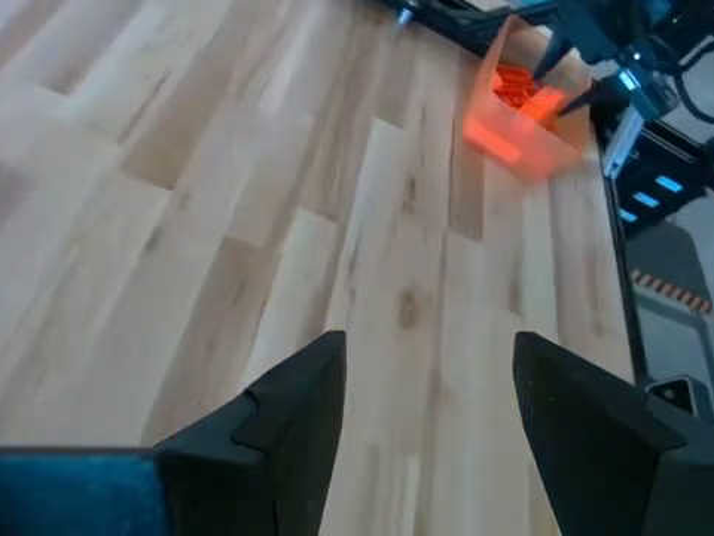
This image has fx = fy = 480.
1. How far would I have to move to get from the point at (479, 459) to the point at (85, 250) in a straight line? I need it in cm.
31 cm
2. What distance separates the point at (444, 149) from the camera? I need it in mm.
505 mm
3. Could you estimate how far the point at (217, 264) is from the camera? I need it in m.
0.34 m
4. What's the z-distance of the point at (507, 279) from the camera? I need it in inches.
18 in
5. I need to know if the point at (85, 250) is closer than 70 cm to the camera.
Yes
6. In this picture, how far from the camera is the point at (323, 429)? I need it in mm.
79 mm
